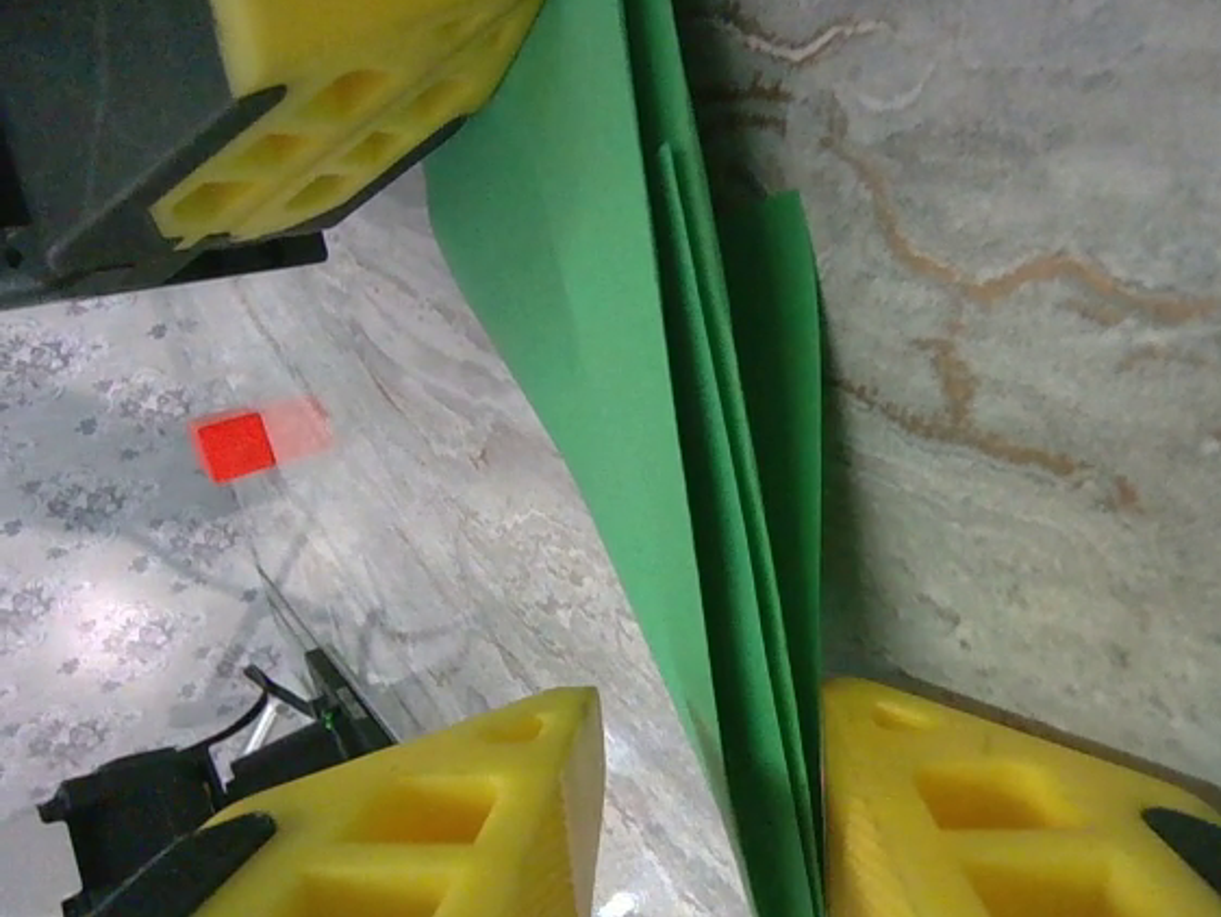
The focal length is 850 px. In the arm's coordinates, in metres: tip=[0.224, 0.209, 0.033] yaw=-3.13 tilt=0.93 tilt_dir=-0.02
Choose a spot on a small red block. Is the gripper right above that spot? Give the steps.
Small red block: pixel (237, 444)
Where the gripper would land: (720, 714)
Offset right in the image ≈ -0.393 m
Offset up in the image ≈ -0.119 m (as if seen from straight overhead; perspective puts the point's pixel above the landing spot)
Image right, in the arm's axes = (cos(yaw), sin(yaw)) = (cos(-3.13), sin(-3.13)) = (-1.000, -0.012)
Image up, in the arm's axes = (-sin(yaw), cos(yaw)) = (0.012, -1.000)
Move = offset right × image right + offset up × image up = -0.393 × (-1.000, -0.012) + (-0.119) × (0.012, -1.000) = (0.392, 0.124) m
Target = tip + move = (0.224, 0.209) + (0.392, 0.124) = (0.616, 0.333) m
Distance to move = √(0.392² + 0.124²) = 0.411 m
Lined up (within 0.02 m)? 0.411 ≥ 0.02, so no
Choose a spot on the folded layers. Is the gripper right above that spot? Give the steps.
Folded layers: pixel (587, 313)
Where the gripper would land: (720, 714)
Offset right in the image ≈ -0.034 m
Offset up in the image ≈ 0.036 m
Image right, in the arm's axes = (cos(yaw), sin(yaw)) = (cos(-3.13), sin(-3.13)) = (-1.000, -0.012)
Image up, in the arm's axes = (-sin(yaw), cos(yaw)) = (0.012, -1.000)
Move = offset right × image right + offset up × image up = -0.034 × (-1.000, -0.012) + 0.036 × (0.012, -1.000) = (0.034, -0.036) m
Target = tip + move = (0.224, 0.209) + (0.034, -0.036) = (0.258, 0.173) m
Distance to move = √(0.034² + (-0.036)²) = 0.050 m
Lined up (within 0.02 m)? 0.050 ≥ 0.02, so no
